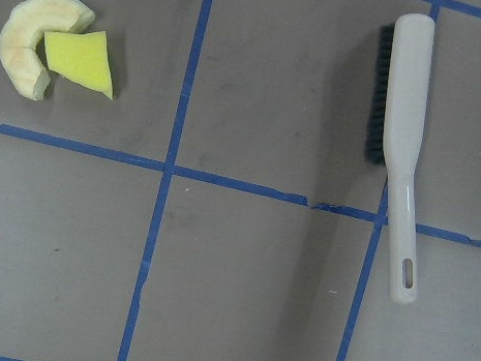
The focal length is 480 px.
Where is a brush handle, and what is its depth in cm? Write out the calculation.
Location: (414, 28)
Opposite edges: (394, 300), (413, 15)
Apparent size = √((413 - 394)² + (300 - 15)²) = 286 px
Real size ≈ 26.9 cm
Depth = focal length × real size / apparent size = 480 × 26.9 / 286 = 45.1 cm
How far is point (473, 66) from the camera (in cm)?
50.9
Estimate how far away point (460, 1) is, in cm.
50.0
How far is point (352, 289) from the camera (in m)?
0.53
